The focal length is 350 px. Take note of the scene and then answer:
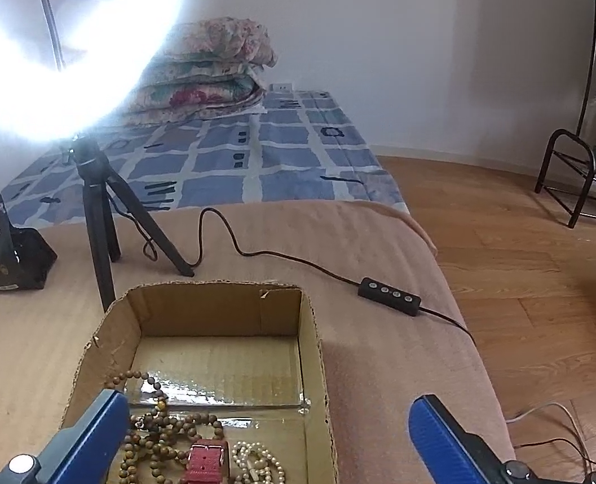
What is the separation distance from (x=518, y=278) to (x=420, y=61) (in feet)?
3.378

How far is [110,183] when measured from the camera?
302 millimetres

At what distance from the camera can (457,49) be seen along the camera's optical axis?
131.2 cm

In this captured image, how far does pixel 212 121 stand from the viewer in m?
0.969

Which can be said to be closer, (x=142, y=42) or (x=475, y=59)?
(x=142, y=42)

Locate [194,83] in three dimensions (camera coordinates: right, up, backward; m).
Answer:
(-0.298, 0.493, -0.947)

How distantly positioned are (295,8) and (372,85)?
1.582 ft

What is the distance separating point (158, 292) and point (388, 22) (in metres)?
1.502

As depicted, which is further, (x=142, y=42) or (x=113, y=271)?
(x=113, y=271)

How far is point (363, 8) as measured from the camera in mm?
1221

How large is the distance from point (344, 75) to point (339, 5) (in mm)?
330

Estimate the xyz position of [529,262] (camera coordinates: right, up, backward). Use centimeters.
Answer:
(78.8, -3.9, -98.9)

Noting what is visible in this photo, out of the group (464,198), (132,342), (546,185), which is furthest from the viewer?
(546,185)

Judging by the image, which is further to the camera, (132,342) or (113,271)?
(113,271)

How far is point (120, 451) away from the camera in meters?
0.207

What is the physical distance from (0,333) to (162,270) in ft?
0.758

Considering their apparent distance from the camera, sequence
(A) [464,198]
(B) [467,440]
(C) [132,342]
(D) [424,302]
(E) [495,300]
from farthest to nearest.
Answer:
(A) [464,198] → (E) [495,300] → (D) [424,302] → (C) [132,342] → (B) [467,440]

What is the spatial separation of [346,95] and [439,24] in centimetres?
58.2

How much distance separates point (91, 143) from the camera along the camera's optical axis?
0.277 m

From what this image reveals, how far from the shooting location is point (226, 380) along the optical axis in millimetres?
269

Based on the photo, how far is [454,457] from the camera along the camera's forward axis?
0.071 meters

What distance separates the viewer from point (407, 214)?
516 millimetres

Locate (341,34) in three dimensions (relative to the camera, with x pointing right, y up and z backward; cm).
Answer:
(20.3, 89.9, -129.4)
